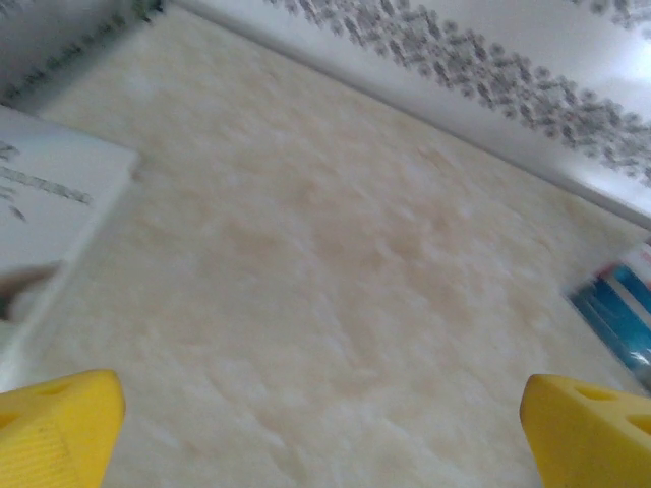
Report the depth value at the surface at [280, 320].
12.3 in
How far are the surface at [555, 451] and the surface at [280, 320] from each other?
9.6 in
How far do you reckon the surface at [111, 225] is from the surface at [277, 436]?
7.9 in
For the log: distance between the surface at [544, 310] and the surface at [115, 53]?
20.3 in
Which lies at a shorter distance from the camera: the surface at [544, 310] or the surface at [277, 436]?
the surface at [277, 436]
At what distance from the camera does the surface at [111, 225] appear?
12.1 in
Camera distance of the surface at [115, 53]?
16.4 in
